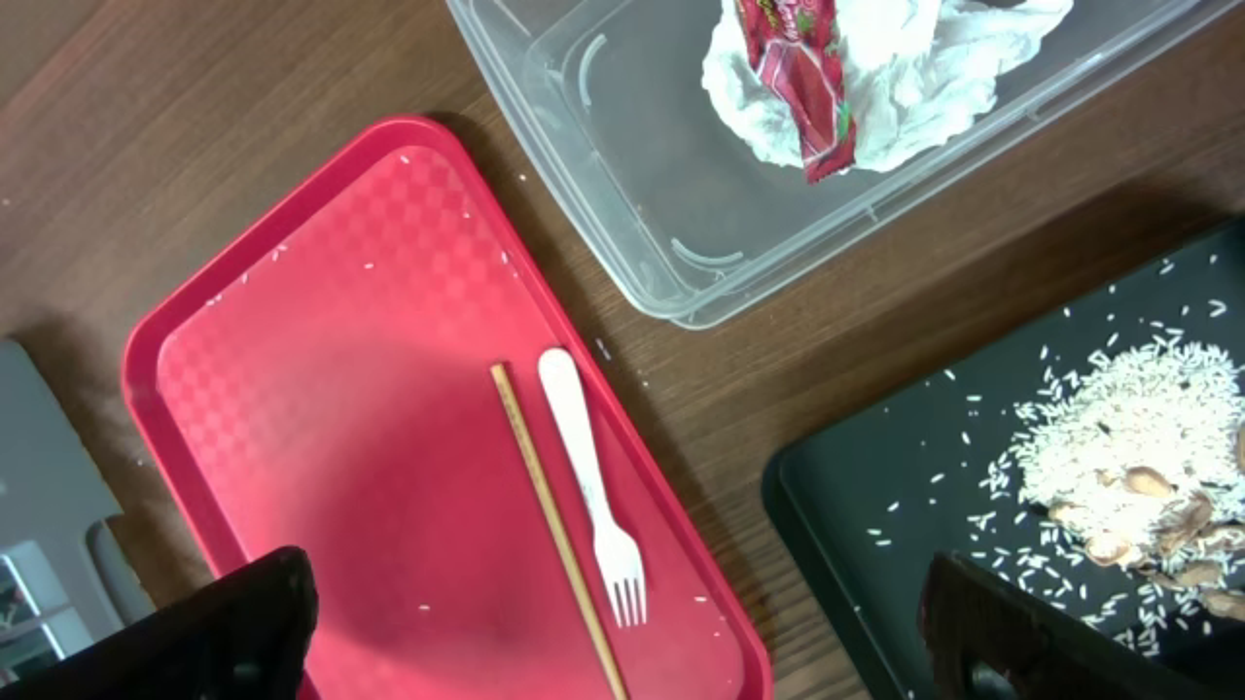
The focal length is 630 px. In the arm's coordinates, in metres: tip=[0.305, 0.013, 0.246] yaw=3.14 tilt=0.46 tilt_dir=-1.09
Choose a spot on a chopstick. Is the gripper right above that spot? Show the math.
Chopstick: at (498, 368)
Spot straight below the gripper: (724, 401)
Error right in the image: about -0.131 m
Error up in the image: about 0.016 m
Image right, in the arm's axes = (cos(yaw), sin(yaw)) = (cos(3.14), sin(3.14)) = (-1.000, 0.002)
Image up, in the arm's axes = (-sin(yaw), cos(yaw)) = (-0.002, -1.000)
Move = error right * image right + error up * image up = -0.131 * (-1.000, 0.002) + 0.016 * (-0.002, -1.000) = (0.131, -0.016) m
Goal = tip + move = (0.305, 0.013) + (0.131, -0.016) = (0.436, -0.003) m
Distance to move = sqrt(0.131^2 + (-0.016)^2) = 0.132 m
Lined up (within 0.02 m)? 0.132 >= 0.02, so no
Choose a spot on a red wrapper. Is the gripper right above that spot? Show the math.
Red wrapper: at (802, 30)
Spot straight below the gripper: (724, 401)
Error right in the image: about 0.038 m
Error up in the image: about 0.180 m
Image right, in the arm's axes = (cos(yaw), sin(yaw)) = (cos(3.14), sin(3.14)) = (-1.000, 0.002)
Image up, in the arm's axes = (-sin(yaw), cos(yaw)) = (-0.002, -1.000)
Move = error right * image right + error up * image up = 0.038 * (-1.000, 0.002) + 0.180 * (-0.002, -1.000) = (-0.038, -0.180) m
Goal = tip + move = (0.305, 0.013) + (-0.038, -0.180) = (0.267, -0.167) m
Distance to move = sqrt((-0.038)^2 + (-0.180)^2) = 0.184 m
Lined up (within 0.02 m)? 0.184 >= 0.02, so no
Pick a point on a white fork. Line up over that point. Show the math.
White fork: at (615, 547)
Spot straight below the gripper: (724, 401)
Error right in the image: about -0.059 m
Error up in the image: about -0.084 m
Image right, in the arm's axes = (cos(yaw), sin(yaw)) = (cos(3.14), sin(3.14)) = (-1.000, 0.002)
Image up, in the arm's axes = (-sin(yaw), cos(yaw)) = (-0.002, -1.000)
Move = error right * image right + error up * image up = -0.059 * (-1.000, 0.002) + (-0.084) * (-0.002, -1.000) = (0.059, 0.084) m
Goal = tip + move = (0.305, 0.013) + (0.059, 0.084) = (0.364, 0.097) m
Distance to move = sqrt(0.059^2 + 0.084^2) = 0.103 m
Already lined up (within 0.02 m)? 0.103 >= 0.02, so no
